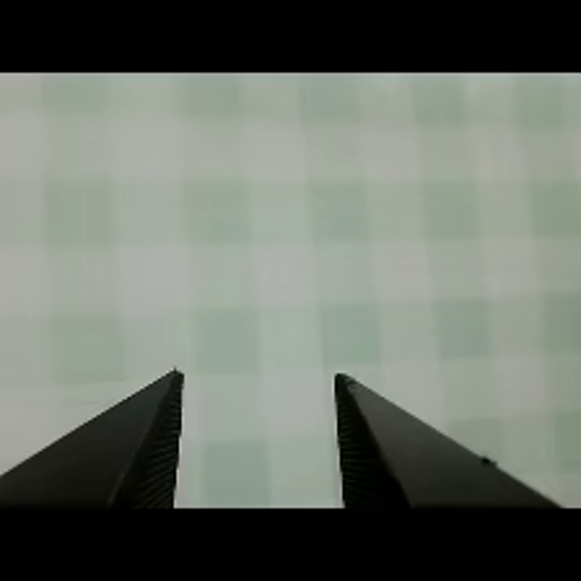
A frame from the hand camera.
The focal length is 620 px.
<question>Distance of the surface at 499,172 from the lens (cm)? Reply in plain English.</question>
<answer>The distance from the camera to the surface at 499,172 is 41.6 centimeters.</answer>
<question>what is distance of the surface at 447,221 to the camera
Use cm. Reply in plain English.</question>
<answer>The z-distance from the camera to the surface at 447,221 is 40.2 centimeters.</answer>
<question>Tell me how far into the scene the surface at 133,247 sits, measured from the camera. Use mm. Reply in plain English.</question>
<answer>In this image, the depth of the surface at 133,247 is roughly 357 millimeters.</answer>
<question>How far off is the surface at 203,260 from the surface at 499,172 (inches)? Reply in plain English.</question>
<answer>The 3D distance between the surface at 499,172 and the surface at 203,260 comes to 8.2 inches.</answer>
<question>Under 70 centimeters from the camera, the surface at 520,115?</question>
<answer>yes</answer>
